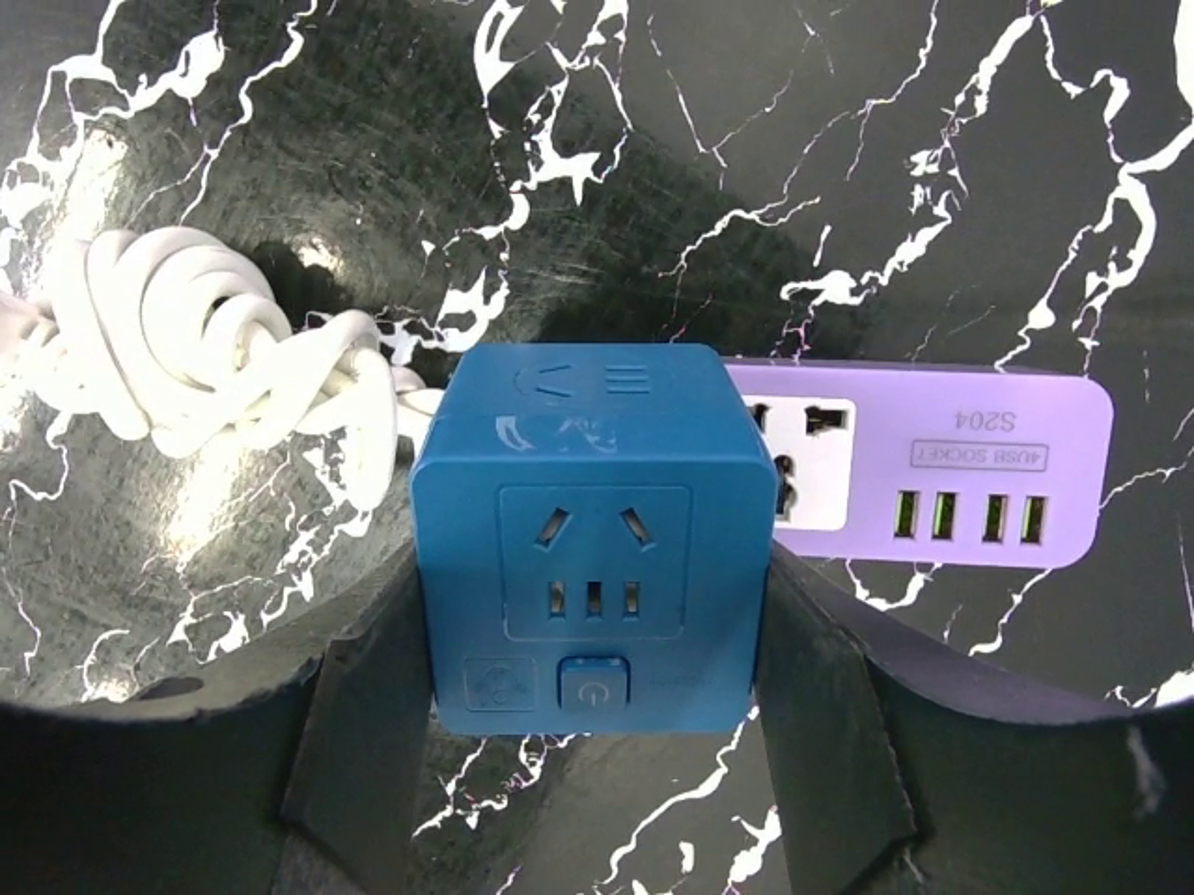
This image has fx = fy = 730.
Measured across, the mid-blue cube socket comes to 5.7 centimetres.
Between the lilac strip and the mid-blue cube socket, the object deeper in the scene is the lilac strip.
